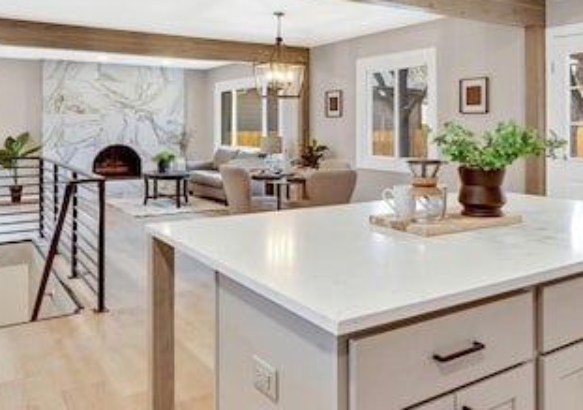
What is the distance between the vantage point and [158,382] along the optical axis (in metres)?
2.13

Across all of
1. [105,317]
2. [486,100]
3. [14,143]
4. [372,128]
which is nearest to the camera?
[105,317]

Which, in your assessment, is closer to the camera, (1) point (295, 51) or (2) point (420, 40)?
(2) point (420, 40)

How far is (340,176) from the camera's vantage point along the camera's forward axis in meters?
6.02

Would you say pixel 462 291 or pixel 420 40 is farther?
pixel 420 40

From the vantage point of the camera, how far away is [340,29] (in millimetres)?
6455

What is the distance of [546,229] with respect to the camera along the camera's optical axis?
195cm

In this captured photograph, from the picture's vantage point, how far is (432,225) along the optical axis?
1.91 m

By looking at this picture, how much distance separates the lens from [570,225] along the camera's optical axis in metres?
2.02

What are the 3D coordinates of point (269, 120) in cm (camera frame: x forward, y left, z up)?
(928, 35, 141)

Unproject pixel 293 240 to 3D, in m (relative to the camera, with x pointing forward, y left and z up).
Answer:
(1.82, -0.01, -0.11)

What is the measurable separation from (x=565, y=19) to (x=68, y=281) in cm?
453

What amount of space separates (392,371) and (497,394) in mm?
347

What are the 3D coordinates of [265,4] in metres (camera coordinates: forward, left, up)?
(5.18, 0.24, 1.88)

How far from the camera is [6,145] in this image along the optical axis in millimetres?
9273

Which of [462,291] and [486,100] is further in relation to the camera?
[486,100]

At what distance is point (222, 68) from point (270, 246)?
30.0 ft

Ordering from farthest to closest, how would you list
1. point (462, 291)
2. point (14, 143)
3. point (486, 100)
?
point (14, 143)
point (486, 100)
point (462, 291)

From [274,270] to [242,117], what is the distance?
8.88 m

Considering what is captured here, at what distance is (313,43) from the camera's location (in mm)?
7596

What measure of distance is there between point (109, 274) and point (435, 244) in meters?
3.63

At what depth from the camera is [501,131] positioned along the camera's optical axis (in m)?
2.00

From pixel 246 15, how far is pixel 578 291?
16.1 feet
